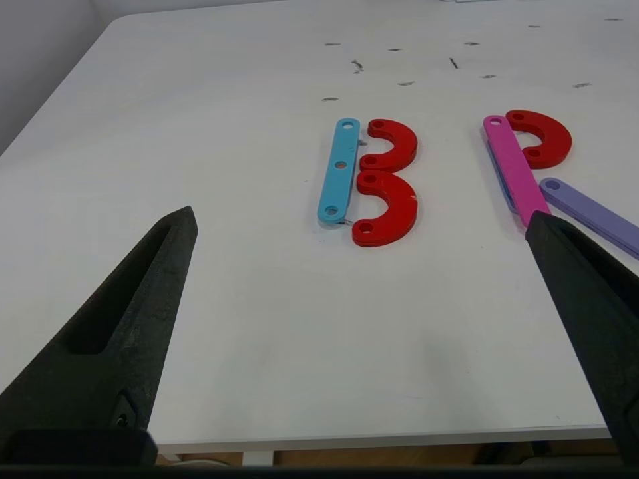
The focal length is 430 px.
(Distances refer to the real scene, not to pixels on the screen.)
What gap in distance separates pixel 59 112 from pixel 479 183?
427 millimetres

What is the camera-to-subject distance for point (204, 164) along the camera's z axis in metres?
0.368

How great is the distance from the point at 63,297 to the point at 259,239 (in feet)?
0.440

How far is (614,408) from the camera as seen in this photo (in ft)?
0.275

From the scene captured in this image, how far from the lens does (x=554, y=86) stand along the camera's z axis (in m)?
0.399

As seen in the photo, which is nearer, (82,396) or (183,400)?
(82,396)

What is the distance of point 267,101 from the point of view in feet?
1.404

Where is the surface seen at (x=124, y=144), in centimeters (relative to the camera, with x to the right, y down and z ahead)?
(-18.1, -8.8, 40.1)

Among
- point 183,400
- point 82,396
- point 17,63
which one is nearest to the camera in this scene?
point 82,396

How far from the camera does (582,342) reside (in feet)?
0.313

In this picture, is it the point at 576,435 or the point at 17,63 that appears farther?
the point at 17,63

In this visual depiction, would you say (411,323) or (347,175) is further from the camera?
(347,175)

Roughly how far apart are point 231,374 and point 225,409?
0.062ft

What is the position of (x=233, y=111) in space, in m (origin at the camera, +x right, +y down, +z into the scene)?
(-0.083, -0.125, 0.420)

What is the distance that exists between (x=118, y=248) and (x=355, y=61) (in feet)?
1.035

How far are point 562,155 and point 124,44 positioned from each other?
0.535 meters

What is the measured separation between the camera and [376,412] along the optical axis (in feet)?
0.710

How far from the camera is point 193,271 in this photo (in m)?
0.288

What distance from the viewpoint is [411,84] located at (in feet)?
1.386

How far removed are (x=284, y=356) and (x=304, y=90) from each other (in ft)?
0.947

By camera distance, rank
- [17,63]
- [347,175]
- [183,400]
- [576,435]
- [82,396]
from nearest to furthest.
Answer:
[82,396] < [576,435] < [183,400] < [347,175] < [17,63]

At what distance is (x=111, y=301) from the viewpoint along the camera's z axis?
0.087 meters

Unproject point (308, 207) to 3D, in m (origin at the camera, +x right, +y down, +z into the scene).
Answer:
(-0.008, -0.024, 0.320)
